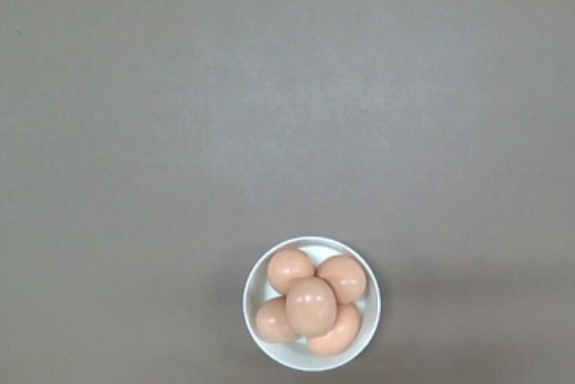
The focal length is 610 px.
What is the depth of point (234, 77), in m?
0.544
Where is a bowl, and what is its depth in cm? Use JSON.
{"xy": [292, 355], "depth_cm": 53.9}
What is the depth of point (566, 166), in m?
0.554
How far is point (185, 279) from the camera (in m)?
0.573
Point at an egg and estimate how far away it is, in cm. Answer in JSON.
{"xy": [309, 295], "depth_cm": 51.4}
